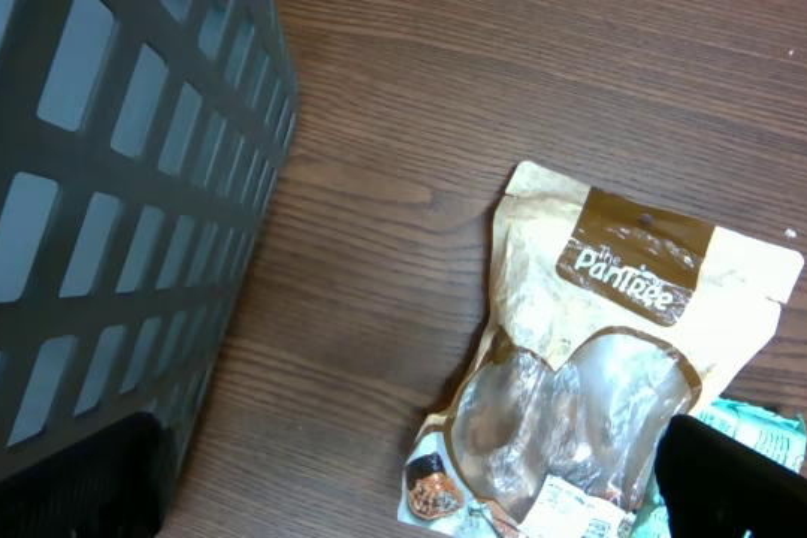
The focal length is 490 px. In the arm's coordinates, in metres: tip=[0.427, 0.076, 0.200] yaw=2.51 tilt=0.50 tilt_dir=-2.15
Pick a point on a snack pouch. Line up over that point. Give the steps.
Snack pouch: at (638, 293)
Where the gripper would land: (407, 340)
Gap right in the picture ~ 0.123 m
Gap up in the picture ~ 0.030 m
Picture right, in the arm's axes = (cos(yaw), sin(yaw)) = (cos(2.51), sin(2.51)) = (-0.807, 0.590)
Picture up, in the arm's axes = (-sin(yaw), cos(yaw)) = (-0.590, -0.807)
Move = gap right * picture right + gap up * picture up = 0.123 * (-0.807, 0.590) + 0.030 * (-0.590, -0.807) = (-0.117, 0.048) m
New position = tip + move = (0.427, 0.076) + (-0.117, 0.048) = (0.310, 0.124) m
Distance to move = sqrt((-0.117)**2 + 0.048**2) = 0.126 m
Already lined up (within 0.02 m)? 0.126 >= 0.02, so no
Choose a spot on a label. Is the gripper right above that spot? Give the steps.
Label: at (634, 251)
Where the gripper would land: (407, 340)
Gap right in the picture ~ 0.123 m
Gap up in the picture ~ 0.053 m
Picture right, in the arm's axes = (cos(yaw), sin(yaw)) = (cos(2.51), sin(2.51)) = (-0.807, 0.590)
Picture up, in the arm's axes = (-sin(yaw), cos(yaw)) = (-0.590, -0.807)
Move = gap right * picture right + gap up * picture up = 0.123 * (-0.807, 0.590) + 0.053 * (-0.590, -0.807) = (-0.131, 0.030) m
New position = tip + move = (0.427, 0.076) + (-0.131, 0.030) = (0.296, 0.106) m
Distance to move = sqrt((-0.131)**2 + 0.030**2) = 0.134 m
Lined up (within 0.02 m)? 0.134 >= 0.02, so no
